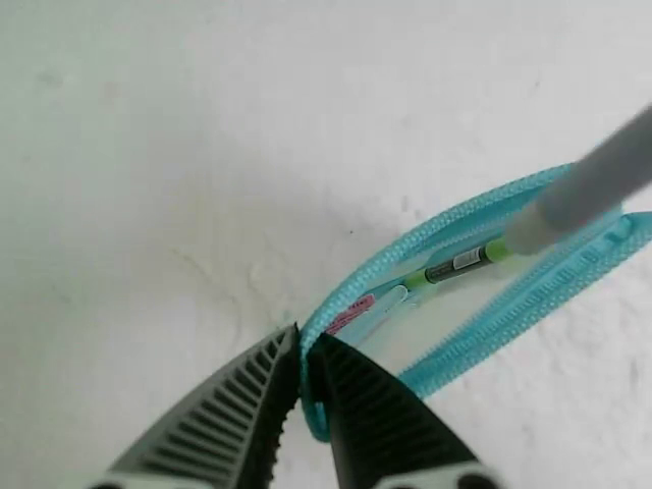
The camera sees point [101, 384] at a depth of 312 mm.
From the viewpoint of this photo, point [562, 115] is 336 mm away.
The actual distance between point [127, 317] and point [92, 96] is close to 180 mm.
From the lens, point [92, 96] is about 366 mm away.
As far as I can tell, point [136, 151] is 352 mm from the camera.
The range from the camera to point [210, 129] is 352 mm.
